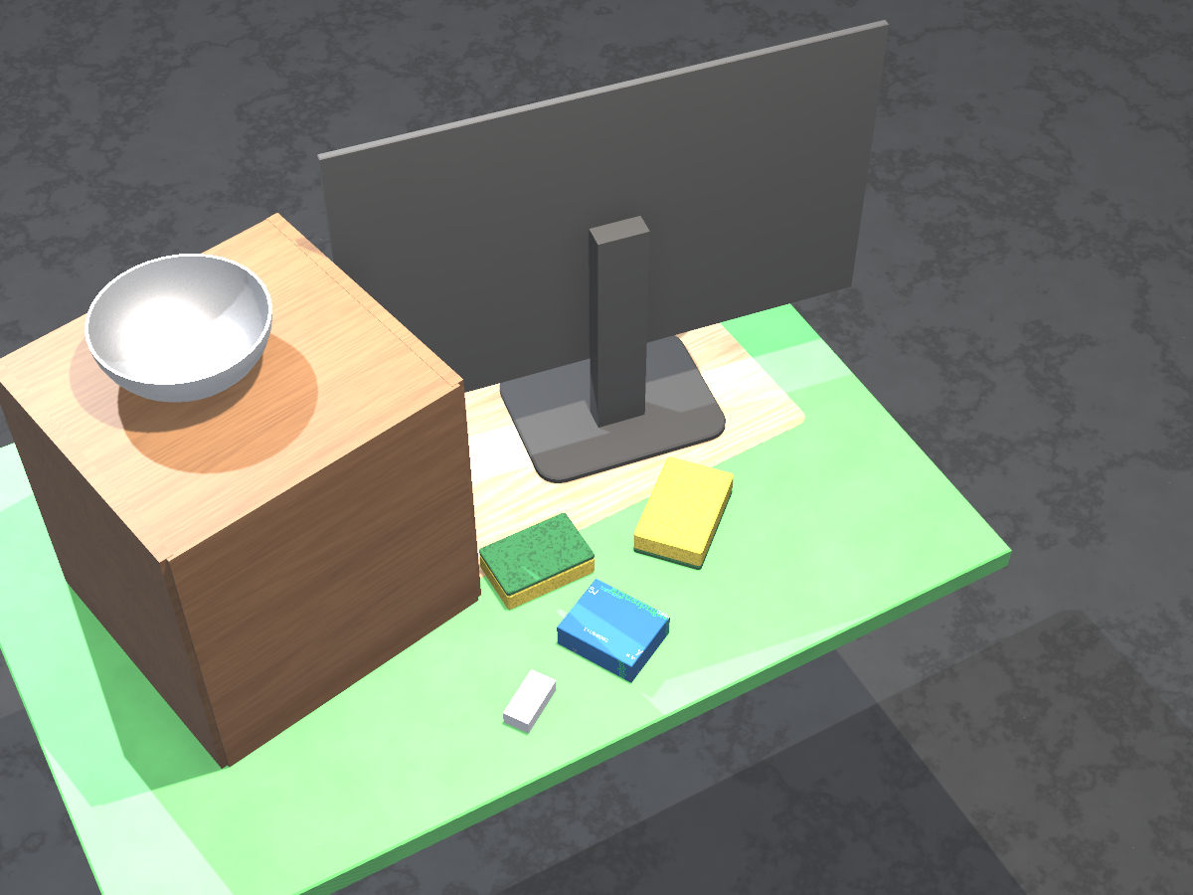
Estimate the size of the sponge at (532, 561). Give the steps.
Real size ≈ 10.6 cm
Edge pixels: (490, 581), (583, 539)
Size in pixels = sqrt((583 - 490)^2 + (581 - 539)^2) = 102 px
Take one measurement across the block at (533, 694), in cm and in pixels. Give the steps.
Real size ≈ 5.9 cm
Edge pixels: (514, 726), (545, 676)
Size in pixels = sqrt((545 - 514)^2 + (726 - 676)^2) = 59 px
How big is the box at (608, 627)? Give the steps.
Real size ≈ 9.3 cm
Edge pixels: (572, 608), (654, 651)
Size in pixels = sqrt((654 - 572)^2 + (651 - 608)^2) = 93 px
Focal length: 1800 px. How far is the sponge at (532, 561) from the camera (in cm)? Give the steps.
Depth = focal length * real size / size in pixels = 1800 * 10.6 / 102 = 187.1 cm
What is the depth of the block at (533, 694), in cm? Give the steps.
Depth = focal length * real size / size in pixels = 1800 * 5.9 / 59 = 180.0 cm
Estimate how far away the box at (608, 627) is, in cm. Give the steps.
Depth = focal length * real size / size in pixels = 1800 * 9.3 / 93 = 180.0 cm
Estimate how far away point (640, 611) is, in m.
1.79
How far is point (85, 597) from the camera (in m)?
1.81
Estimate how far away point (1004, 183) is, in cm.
363.3
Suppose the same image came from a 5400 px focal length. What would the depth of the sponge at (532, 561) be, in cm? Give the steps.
Depth = focal length * real size / size in pixels = 5400 * 10.6 / 102 = 561.2 cm
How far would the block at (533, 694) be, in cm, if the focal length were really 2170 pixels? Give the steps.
Depth = focal length * real size / size in pixels = 2170 * 5.9 / 59 = 217.0 cm
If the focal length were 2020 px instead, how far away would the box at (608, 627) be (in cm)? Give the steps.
Depth = focal length * real size / size in pixels = 2020 * 9.3 / 93 = 202.0 cm
